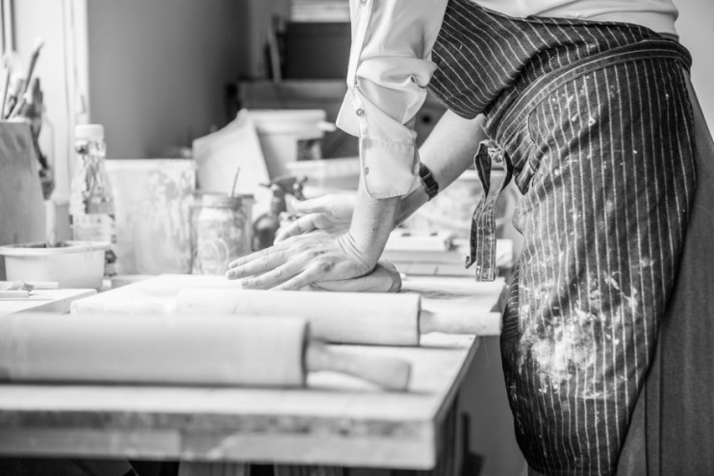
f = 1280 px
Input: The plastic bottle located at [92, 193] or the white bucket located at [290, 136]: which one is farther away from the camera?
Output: The white bucket.
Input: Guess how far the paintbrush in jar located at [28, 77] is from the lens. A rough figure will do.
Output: 7 ft.
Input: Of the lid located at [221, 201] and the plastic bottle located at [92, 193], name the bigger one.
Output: The plastic bottle.
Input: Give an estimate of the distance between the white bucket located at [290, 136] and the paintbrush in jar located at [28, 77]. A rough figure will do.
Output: 3 ft.
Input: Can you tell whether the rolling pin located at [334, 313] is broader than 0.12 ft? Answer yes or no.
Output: Yes.
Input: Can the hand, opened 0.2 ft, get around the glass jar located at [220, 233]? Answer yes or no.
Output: No.
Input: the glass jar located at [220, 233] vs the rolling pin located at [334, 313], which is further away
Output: The glass jar.
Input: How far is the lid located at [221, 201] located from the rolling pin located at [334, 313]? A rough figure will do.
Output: 2 ft.
